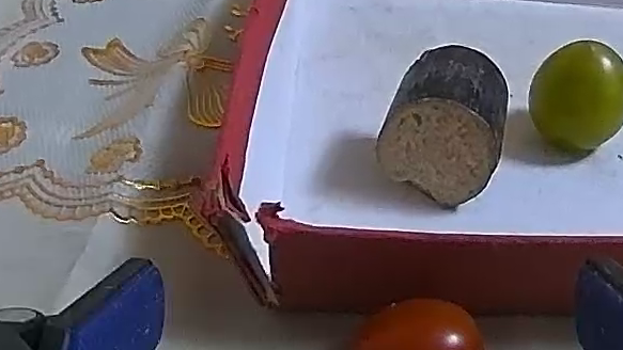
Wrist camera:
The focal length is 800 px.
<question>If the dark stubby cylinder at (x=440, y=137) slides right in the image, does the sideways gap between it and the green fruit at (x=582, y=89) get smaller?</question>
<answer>yes</answer>
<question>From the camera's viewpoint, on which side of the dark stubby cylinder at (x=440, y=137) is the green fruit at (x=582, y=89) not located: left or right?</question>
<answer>left</answer>
